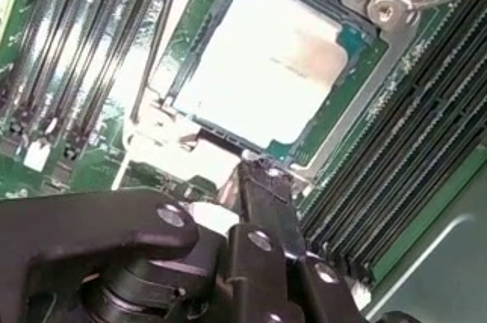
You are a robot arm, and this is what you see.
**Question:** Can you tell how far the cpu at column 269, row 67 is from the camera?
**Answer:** 196 millimeters

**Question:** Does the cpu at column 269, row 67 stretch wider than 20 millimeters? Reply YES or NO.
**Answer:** YES

